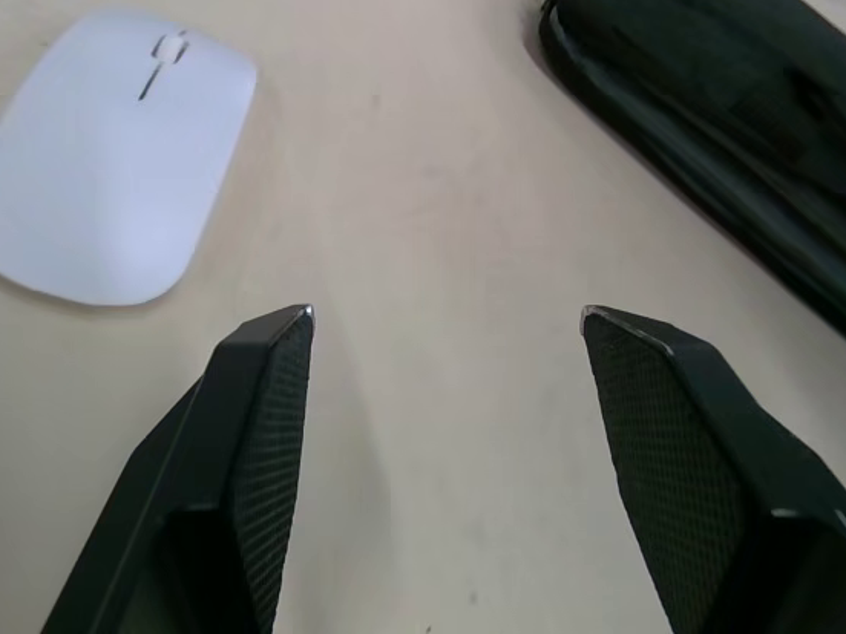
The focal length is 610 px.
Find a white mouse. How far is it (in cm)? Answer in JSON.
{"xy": [100, 175], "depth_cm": 14.7}
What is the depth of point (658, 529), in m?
0.072
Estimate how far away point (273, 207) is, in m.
0.182
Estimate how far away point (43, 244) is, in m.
0.137
